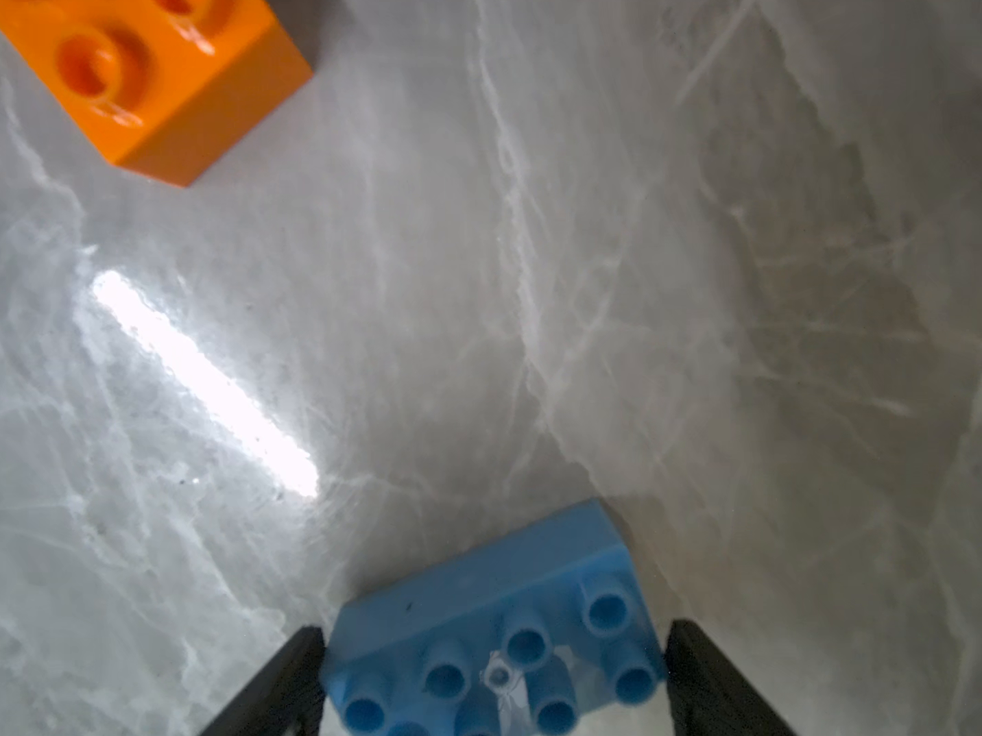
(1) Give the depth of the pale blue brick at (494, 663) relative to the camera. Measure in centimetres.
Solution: 8.9 cm
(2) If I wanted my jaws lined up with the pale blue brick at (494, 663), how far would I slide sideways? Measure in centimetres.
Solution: 0.1 cm to the right
